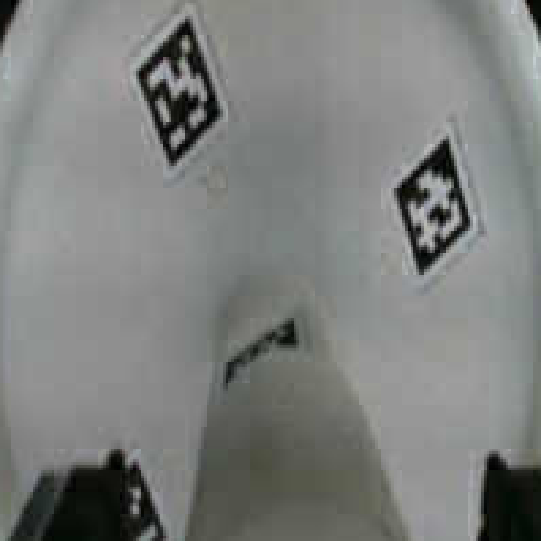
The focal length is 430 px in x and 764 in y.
Operator: Depth to the spot at [504, 352], please.
Robot: From where the picture was taken, the spot at [504, 352] is about 15.5 centimeters away.
Operator: Given 8.7 centimeters, is the spot at [425, 126] nearer the camera than that? Write 1 for yes and 0 for no.
Robot: 0
Operator: What depth would a depth sensor at the camera report for the spot at [439, 447]?
Robot: Relative to the camera, the spot at [439, 447] sits at a depth of 15.8 centimeters.
Operator: How far is the spot at [504, 352] located from the spot at [265, 167]?
Robot: The 3D distance between the spot at [504, 352] and the spot at [265, 167] comes to 9.4 centimeters.
Operator: Guess how far the spot at [148, 362] is from the lens.
Robot: The range from the camera to the spot at [148, 362] is 15.0 centimeters.
Operator: What's the depth of the spot at [265, 167] in this frame?
Robot: The z-distance from the camera to the spot at [265, 167] is 14.5 centimeters.
Operator: Tell me the distance from the camera to the spot at [371, 379].
Robot: The distance between the lens and the spot at [371, 379] is 15.5 centimeters.
Operator: Is the spot at [256, 93] less than 7 centimeters from the camera? Write 1 for yes and 0 for no.
Robot: 0
